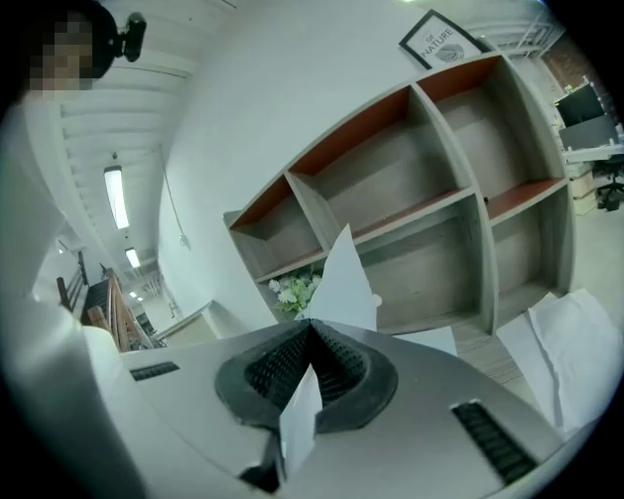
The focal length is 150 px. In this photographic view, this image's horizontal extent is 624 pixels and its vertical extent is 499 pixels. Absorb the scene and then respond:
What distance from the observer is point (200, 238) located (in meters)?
0.933

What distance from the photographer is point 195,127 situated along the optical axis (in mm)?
645

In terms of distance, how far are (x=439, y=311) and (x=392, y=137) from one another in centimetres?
50.3

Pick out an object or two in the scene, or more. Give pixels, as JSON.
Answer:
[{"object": "sheet", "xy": [346, 277]}]

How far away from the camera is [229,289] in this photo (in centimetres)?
91.1

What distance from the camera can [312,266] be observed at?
48.4 centimetres

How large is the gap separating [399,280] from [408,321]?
0.160 meters

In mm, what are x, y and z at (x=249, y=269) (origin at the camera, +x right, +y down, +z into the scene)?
(-217, 69, 497)

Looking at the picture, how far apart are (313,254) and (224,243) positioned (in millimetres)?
629

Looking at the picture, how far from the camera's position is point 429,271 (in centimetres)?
34.4

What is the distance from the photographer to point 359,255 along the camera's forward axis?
1.408 ft

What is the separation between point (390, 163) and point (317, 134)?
0.722 ft

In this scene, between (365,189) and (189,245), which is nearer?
(365,189)

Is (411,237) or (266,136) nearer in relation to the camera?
(411,237)

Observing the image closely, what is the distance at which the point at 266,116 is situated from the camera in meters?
0.421

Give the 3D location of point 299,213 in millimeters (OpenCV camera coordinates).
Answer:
(-42, -117, 480)

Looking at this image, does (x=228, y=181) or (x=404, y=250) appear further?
(x=228, y=181)

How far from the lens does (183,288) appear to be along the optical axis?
1.777 m
